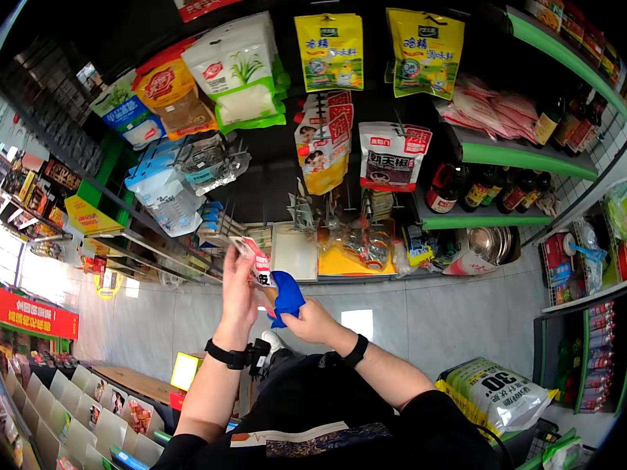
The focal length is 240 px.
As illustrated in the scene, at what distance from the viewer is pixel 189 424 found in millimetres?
247

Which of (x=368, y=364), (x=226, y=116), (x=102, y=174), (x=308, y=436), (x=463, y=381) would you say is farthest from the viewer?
(x=463, y=381)

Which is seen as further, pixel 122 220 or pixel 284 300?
pixel 122 220

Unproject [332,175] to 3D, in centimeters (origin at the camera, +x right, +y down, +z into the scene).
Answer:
(5.3, -16.4, 65.1)

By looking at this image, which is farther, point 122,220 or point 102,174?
point 122,220

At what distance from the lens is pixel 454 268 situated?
1063mm

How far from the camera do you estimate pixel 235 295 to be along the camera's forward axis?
14.38 inches

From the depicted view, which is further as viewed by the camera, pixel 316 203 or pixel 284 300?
pixel 316 203

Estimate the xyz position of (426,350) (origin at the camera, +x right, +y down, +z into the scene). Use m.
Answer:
(0.653, 0.658, 1.154)

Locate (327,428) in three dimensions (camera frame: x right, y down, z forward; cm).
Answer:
(2.1, 23.3, 22.1)

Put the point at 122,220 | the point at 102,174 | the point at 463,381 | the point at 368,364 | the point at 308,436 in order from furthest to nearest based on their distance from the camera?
the point at 463,381, the point at 122,220, the point at 102,174, the point at 368,364, the point at 308,436

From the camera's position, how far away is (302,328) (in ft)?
1.233

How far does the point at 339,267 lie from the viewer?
124.8 cm

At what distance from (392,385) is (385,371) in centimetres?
3.1

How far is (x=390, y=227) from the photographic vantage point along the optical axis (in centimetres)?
124.7

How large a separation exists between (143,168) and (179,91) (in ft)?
1.017

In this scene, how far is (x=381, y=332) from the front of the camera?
127.1cm

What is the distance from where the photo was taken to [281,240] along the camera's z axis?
4.413 feet

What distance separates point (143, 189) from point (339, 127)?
0.574 m

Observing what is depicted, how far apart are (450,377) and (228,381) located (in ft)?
3.946

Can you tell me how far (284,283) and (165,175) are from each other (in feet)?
1.584

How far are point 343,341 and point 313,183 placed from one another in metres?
0.413

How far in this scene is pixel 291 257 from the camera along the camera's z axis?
4.262 ft
